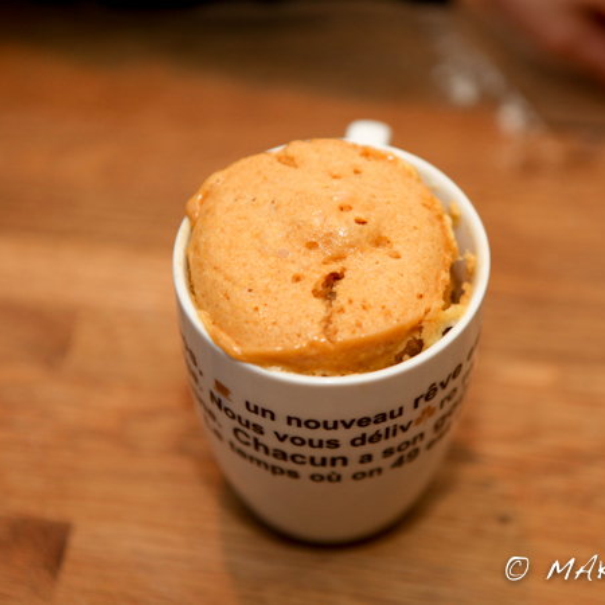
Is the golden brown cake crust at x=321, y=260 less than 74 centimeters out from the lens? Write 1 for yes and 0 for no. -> 1
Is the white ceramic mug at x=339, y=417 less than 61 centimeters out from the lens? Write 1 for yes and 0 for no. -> 1
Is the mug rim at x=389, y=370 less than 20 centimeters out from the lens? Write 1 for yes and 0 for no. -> 0
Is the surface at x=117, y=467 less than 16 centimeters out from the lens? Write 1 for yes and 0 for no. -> 0
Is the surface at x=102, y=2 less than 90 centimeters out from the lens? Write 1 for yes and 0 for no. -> 1
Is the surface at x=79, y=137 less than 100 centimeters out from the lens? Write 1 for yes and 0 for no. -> 1
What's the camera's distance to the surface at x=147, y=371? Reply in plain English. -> The camera is 39.8 centimeters from the surface at x=147, y=371.
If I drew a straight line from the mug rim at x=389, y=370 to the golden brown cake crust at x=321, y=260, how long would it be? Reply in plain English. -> Just about 3.4 centimeters.
